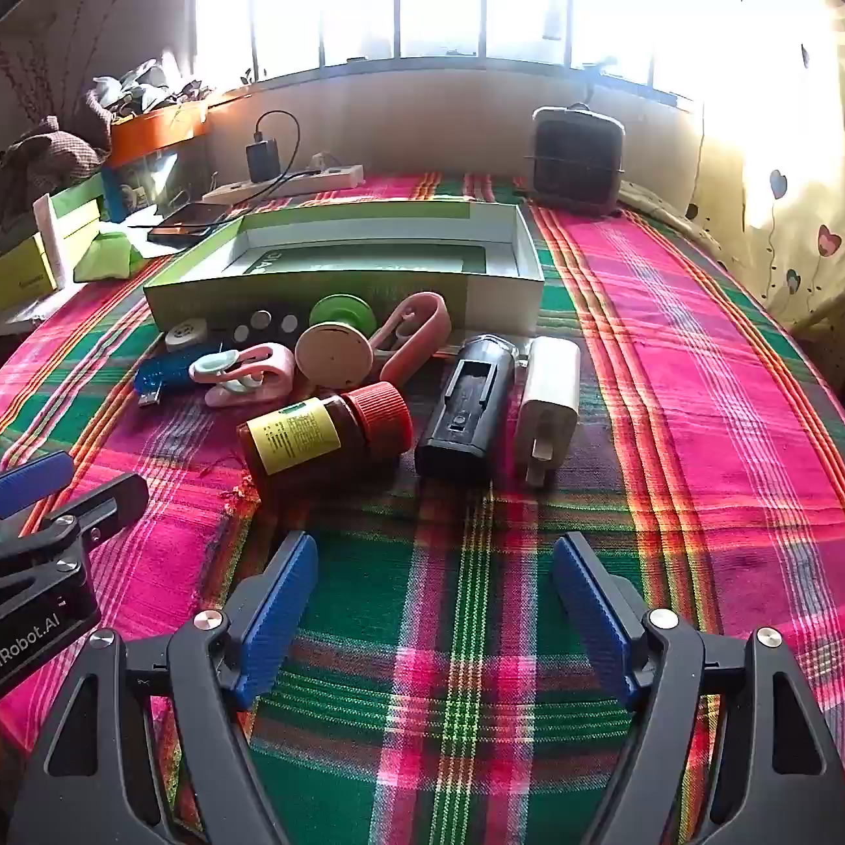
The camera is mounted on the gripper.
Q1. After rotating the image 180 degrees, is the red cap near (381, 409) on the right or left of the white charger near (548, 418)?
A: right
B: left
A1. A

Q2. If this photo were printed on clear film and viewed from the front, would the red cap near (381, 409) be on the left or right of the white charger?
A: right
B: left
A2. B

